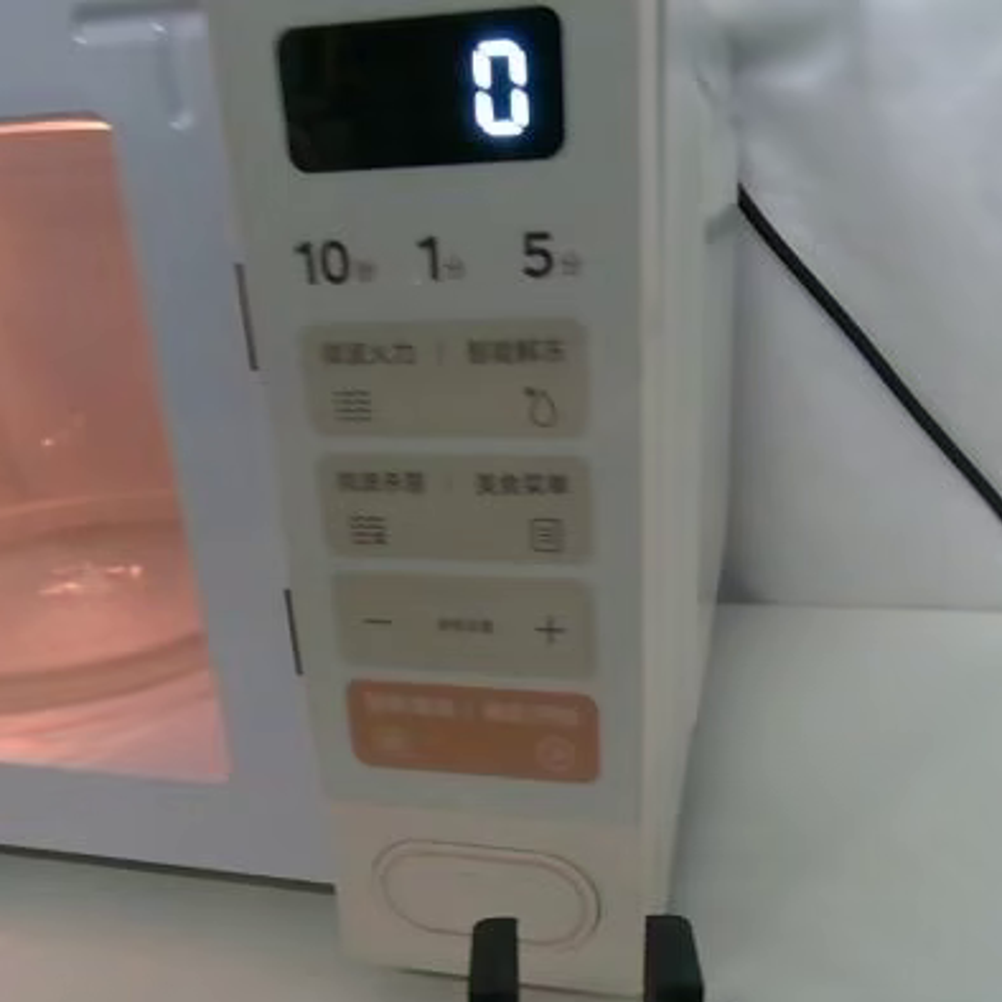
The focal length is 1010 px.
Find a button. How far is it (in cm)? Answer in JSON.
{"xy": [469, 624], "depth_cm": 21.8}
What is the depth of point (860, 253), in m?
0.441
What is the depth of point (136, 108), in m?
0.189
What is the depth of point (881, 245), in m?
0.437
